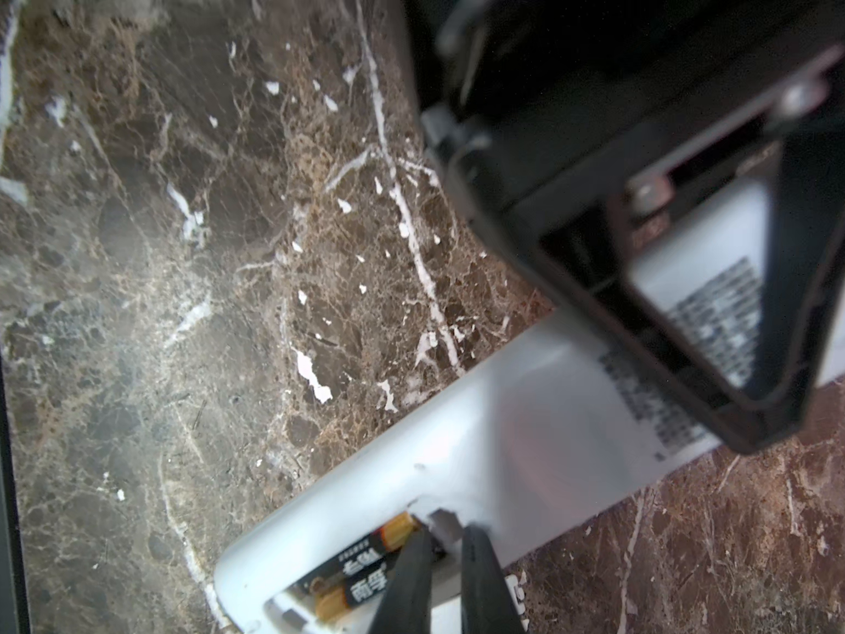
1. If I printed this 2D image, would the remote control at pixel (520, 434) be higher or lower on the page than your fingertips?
higher
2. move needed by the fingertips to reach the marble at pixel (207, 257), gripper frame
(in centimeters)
left by 12.3 cm, up by 3.7 cm, forward by 13.3 cm
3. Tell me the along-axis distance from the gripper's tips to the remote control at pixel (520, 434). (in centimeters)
0.6 cm
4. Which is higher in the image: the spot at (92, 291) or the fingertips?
the spot at (92, 291)
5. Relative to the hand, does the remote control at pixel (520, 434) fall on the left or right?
right
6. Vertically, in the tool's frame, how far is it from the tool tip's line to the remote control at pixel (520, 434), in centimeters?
up by 3.0 cm
